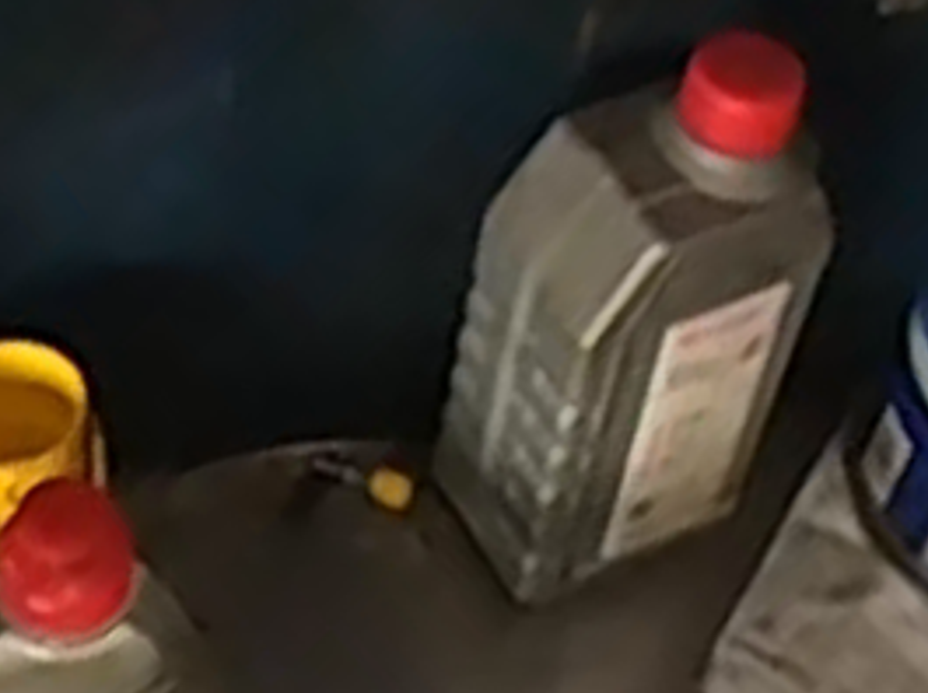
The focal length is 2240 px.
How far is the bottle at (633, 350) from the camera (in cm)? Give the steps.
Endpoints: (737, 29), (519, 602)
Real size ≈ 16.9 cm
Size in the image = sqrt((737 - 519)^2 + (602 - 29)^2) = 613 px
Distance from the camera = focal length * real size / size in the image = 2240 * 16.9 / 613 = 61.8 cm
